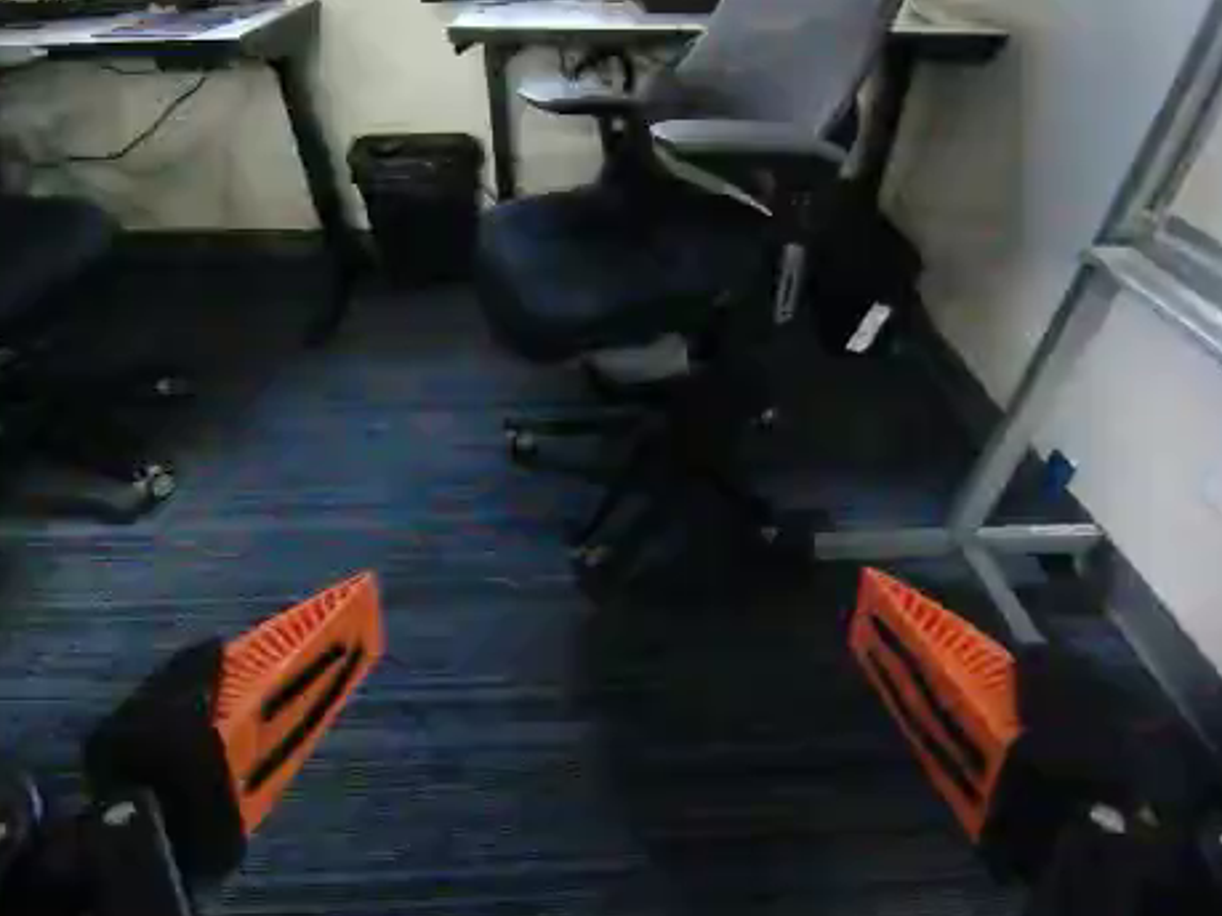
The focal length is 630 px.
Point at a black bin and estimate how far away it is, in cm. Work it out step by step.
Location: (416, 179)
Opposite edges: (416, 134), (416, 283)
Apparent span = 283 − 134 = 149 px
Actual span ≈ 42.8 cm
Distance = focal length × actual span ÷ apparent span = 630 × 42.8 ÷ 149 = 181.0 cm
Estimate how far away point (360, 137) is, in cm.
190.3
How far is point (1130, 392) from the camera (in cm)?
109.1
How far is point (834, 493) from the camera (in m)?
1.34
